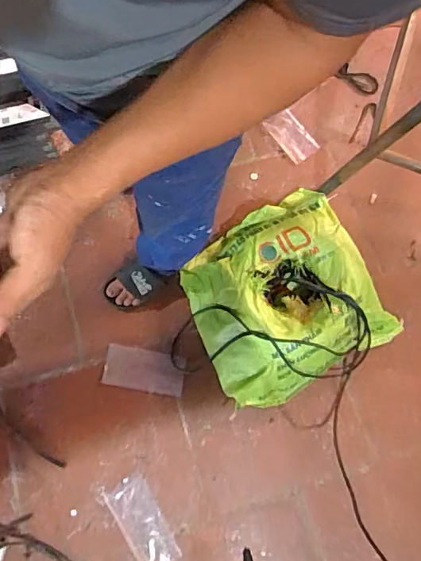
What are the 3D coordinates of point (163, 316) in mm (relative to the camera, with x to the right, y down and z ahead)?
(-125, 78, 1227)

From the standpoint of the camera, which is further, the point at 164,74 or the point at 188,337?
the point at 188,337

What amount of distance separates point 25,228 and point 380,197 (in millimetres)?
1149

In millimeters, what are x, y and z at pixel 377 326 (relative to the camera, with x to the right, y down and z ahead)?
(389, 94, 1213)

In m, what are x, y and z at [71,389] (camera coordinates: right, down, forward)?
(-0.335, 0.246, 1.169)

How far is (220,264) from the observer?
45.97 inches

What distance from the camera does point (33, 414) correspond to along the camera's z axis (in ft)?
3.75

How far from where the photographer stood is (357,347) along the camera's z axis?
1.20 metres

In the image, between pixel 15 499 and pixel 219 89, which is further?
pixel 15 499

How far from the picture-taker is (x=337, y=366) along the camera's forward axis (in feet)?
4.01

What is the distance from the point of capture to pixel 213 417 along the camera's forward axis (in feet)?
3.90

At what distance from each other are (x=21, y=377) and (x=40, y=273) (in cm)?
90.1

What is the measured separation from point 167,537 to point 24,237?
0.99m

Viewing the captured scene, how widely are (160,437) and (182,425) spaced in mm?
57

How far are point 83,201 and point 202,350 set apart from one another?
2.844 feet

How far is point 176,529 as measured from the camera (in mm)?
1161

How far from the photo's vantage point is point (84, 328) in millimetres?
1210

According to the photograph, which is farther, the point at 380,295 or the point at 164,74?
the point at 380,295

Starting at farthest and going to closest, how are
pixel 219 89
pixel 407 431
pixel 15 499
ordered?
1. pixel 407 431
2. pixel 15 499
3. pixel 219 89

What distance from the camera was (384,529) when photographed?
1211 millimetres

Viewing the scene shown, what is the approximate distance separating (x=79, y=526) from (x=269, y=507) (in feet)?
1.40

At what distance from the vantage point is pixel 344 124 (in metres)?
1.36

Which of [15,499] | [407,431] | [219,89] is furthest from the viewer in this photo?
[407,431]
